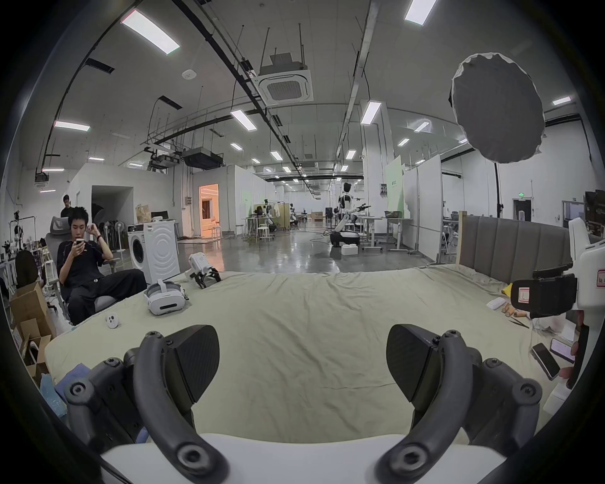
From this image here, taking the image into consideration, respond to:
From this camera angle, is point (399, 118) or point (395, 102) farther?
point (399, 118)

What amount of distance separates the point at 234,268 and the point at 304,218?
4.344 meters

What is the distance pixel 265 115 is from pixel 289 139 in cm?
301.5

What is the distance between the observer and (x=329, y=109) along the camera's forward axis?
16.909 ft

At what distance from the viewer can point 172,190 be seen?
19.739 feet

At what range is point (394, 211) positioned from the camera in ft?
11.564

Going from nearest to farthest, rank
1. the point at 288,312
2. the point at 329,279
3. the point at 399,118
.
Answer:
1. the point at 288,312
2. the point at 329,279
3. the point at 399,118

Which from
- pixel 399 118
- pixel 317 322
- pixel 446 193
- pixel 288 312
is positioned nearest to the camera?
pixel 317 322

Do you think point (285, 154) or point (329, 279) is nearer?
point (329, 279)

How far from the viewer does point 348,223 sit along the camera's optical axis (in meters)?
4.412

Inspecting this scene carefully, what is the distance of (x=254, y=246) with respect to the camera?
483.3 centimetres

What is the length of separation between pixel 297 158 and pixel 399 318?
803.9 centimetres

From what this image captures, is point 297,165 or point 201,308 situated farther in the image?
point 297,165

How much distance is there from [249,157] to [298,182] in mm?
2462

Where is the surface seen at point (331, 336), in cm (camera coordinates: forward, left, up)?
(47.9, -8.4, -27.7)

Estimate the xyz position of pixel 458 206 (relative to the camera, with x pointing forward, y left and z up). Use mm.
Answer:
(5933, -7017, 1603)

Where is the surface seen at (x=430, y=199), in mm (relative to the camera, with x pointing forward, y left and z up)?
(2524, -2201, 745)

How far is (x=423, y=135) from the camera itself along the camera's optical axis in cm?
542.3

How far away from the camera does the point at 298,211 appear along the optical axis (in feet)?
23.670

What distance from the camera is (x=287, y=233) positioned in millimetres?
6719

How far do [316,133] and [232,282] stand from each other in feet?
23.945

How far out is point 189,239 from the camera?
19.960ft

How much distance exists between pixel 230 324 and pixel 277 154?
7.500 m
